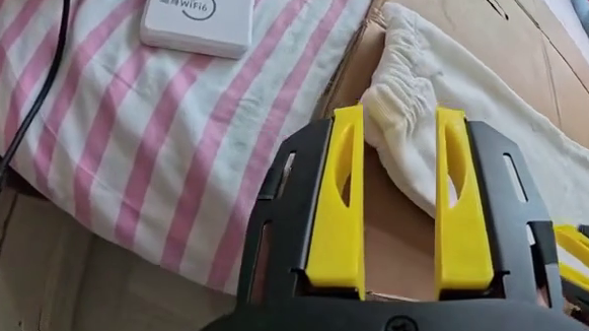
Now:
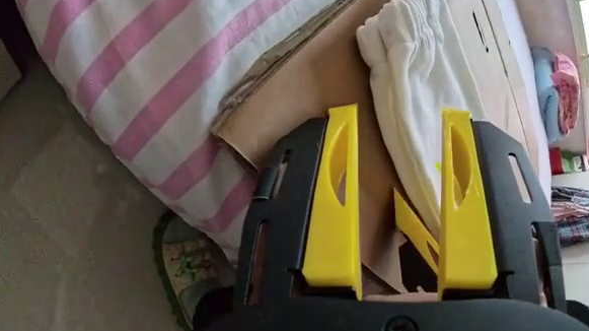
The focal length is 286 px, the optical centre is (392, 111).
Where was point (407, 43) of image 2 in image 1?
[397, 124]
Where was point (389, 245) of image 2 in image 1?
hidden
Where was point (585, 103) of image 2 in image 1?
out of view
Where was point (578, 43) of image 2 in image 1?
out of view
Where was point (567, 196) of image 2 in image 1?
out of view
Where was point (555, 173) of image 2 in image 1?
out of view
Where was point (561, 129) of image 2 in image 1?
out of view
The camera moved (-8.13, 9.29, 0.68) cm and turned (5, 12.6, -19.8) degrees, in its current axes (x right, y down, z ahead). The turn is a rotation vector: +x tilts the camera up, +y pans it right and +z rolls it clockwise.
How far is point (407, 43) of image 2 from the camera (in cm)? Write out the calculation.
In image 1: (397, 124)
Lens distortion: small
Without the rotation = (397, 124) rotated by (-5, -12.6, 19.8) degrees = (325, 139)
Disparity in y = 139 - 43 = 96 px
Pixels from centre = 139 - 111 = 28 px
Depth = (focal length * move down - pixels from centre * move ahead) / disparity = (286 * 9.29 - 28 * 0.68) / 96 = (2656.94 - 19.04) / 96 = 2637.9 / 96 = 27.5 cm
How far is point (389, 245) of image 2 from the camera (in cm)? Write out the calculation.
In image 1: hidden, so can't triangulate
Estimated depth ~ 29.2 cm
